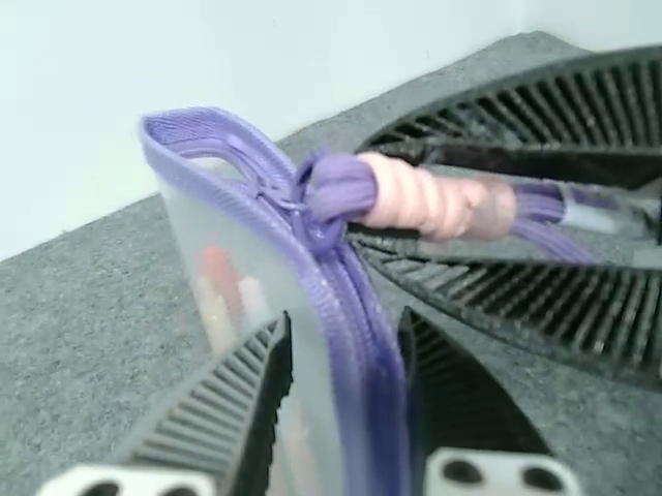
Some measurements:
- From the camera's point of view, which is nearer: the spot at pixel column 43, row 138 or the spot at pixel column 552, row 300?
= spot at pixel column 552, row 300
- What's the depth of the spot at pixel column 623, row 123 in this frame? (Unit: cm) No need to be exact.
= 9
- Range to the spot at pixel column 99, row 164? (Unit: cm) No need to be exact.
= 47
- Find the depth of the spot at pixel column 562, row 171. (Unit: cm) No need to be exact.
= 10
